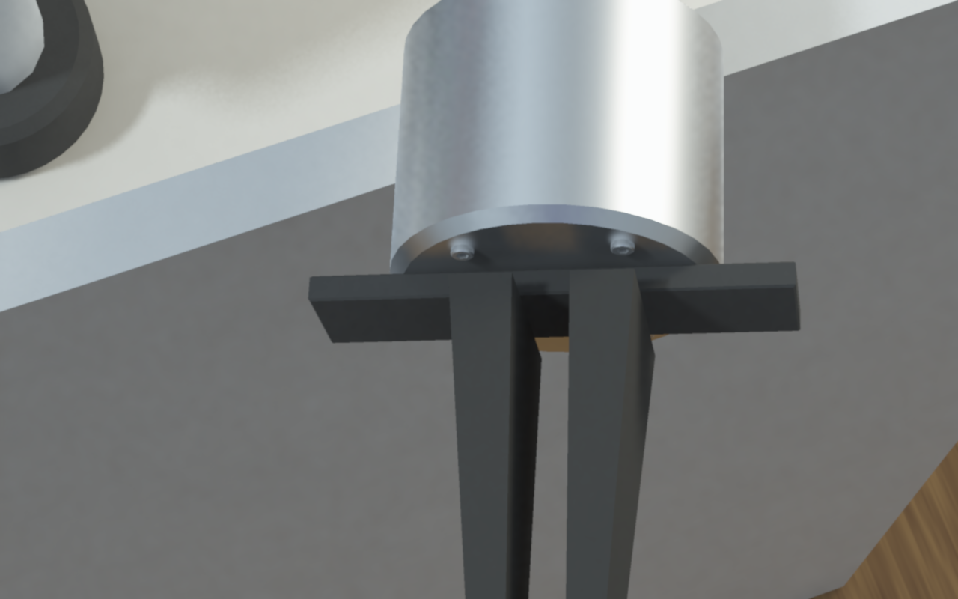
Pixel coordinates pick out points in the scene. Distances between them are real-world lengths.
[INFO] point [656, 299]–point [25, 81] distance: 333 mm
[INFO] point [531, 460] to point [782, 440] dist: 549 mm
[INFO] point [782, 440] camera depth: 1060 mm
